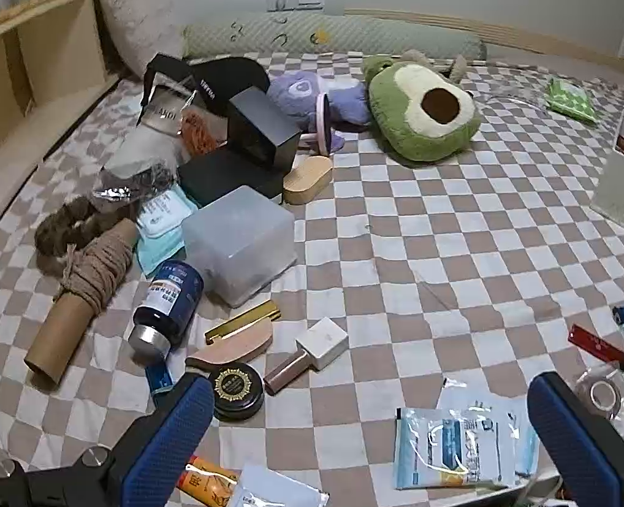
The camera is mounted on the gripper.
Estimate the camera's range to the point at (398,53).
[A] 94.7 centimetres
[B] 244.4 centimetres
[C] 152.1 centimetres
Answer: [A]
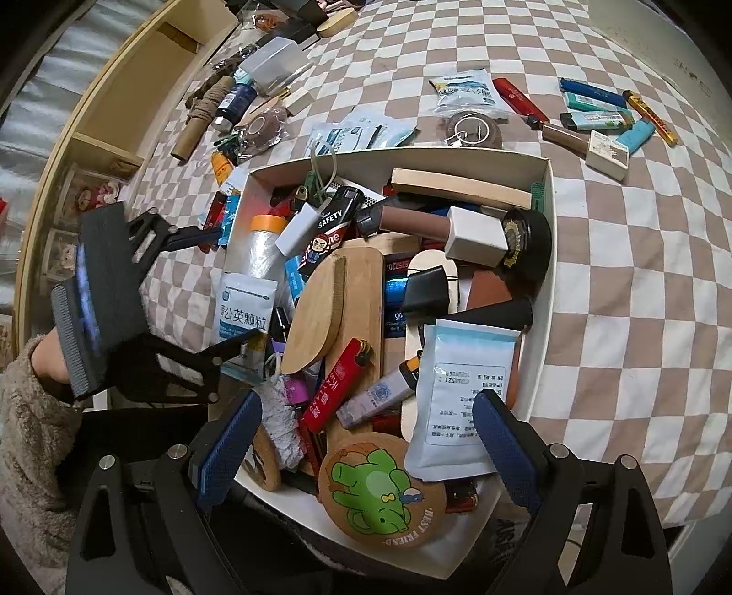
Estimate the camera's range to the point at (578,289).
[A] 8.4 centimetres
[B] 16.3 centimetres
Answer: [B]
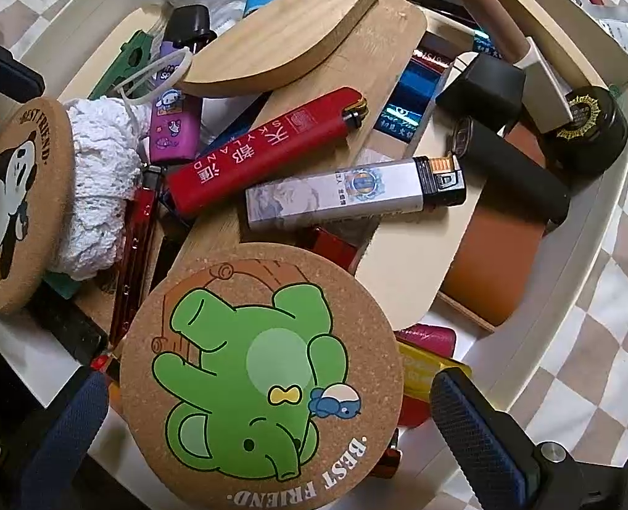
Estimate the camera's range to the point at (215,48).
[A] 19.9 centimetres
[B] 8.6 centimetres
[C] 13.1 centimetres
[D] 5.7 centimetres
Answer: [C]
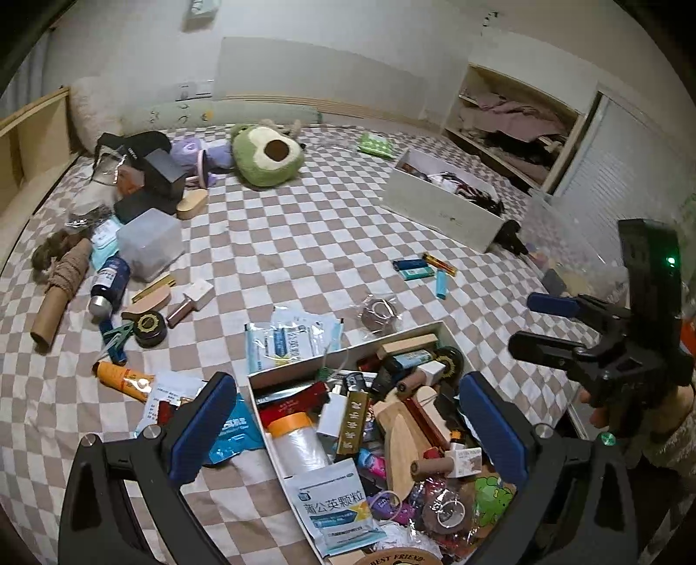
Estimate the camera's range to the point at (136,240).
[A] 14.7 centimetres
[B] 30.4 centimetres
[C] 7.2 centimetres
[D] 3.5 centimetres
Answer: [B]
